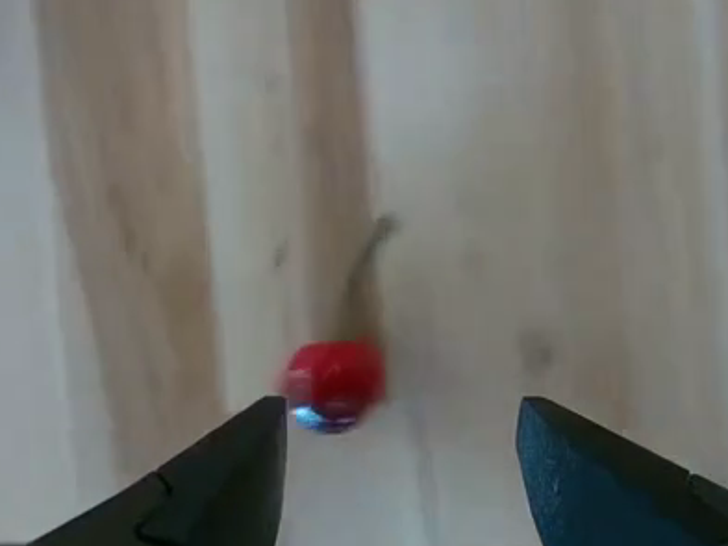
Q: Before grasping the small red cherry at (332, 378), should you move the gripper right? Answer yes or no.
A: no
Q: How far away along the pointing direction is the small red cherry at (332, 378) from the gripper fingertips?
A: 38 millimetres
